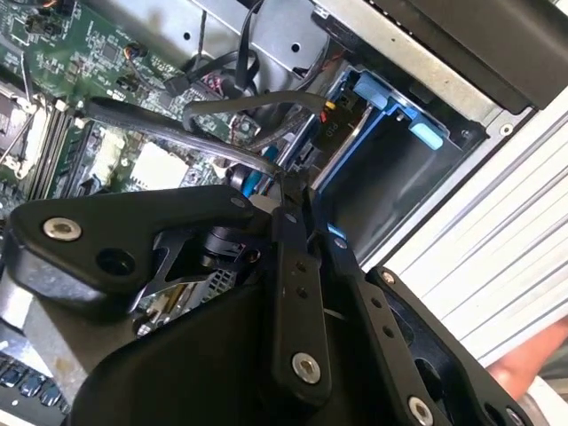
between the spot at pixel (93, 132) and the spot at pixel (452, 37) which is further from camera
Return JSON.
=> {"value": "spot at pixel (93, 132)"}
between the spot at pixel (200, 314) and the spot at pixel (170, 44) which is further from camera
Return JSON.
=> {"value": "spot at pixel (170, 44)"}
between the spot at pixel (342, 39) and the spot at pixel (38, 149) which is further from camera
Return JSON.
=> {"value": "spot at pixel (38, 149)"}
